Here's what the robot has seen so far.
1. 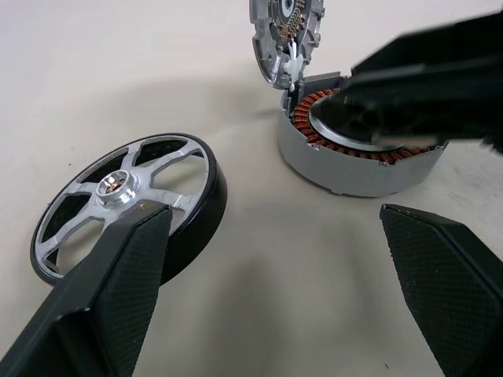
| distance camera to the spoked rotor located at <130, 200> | 12.7 cm |
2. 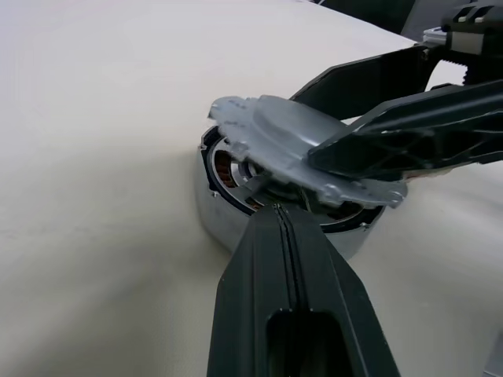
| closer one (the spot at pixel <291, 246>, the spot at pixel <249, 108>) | The spot at pixel <291, 246> |
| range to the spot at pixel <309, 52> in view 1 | 19.4 cm |
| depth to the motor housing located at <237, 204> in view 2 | 12.3 cm |
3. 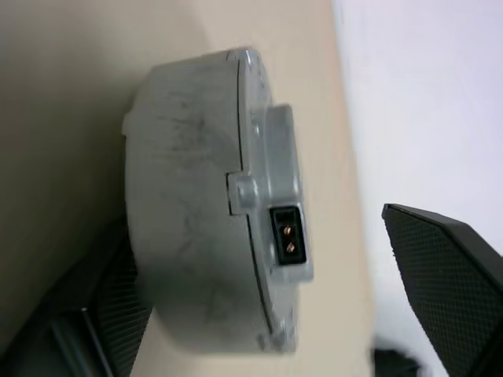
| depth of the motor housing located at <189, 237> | 6.3 cm |
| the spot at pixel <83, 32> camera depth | 8.1 cm |
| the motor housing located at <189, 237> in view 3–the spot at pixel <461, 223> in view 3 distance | 6.5 cm |
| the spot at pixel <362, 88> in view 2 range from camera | 15.7 cm |
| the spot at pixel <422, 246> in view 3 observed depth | 7.9 cm |
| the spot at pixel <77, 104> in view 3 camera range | 7.9 cm |
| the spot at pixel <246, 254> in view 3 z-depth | 6.2 cm |
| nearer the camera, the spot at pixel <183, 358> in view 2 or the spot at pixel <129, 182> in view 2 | The spot at pixel <183, 358> in view 2 |
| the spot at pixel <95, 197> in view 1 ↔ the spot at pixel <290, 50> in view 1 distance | 13.0 cm |
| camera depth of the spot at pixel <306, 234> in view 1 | 14.3 cm |
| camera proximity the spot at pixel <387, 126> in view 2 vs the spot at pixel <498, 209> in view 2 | The spot at pixel <387, 126> in view 2 |
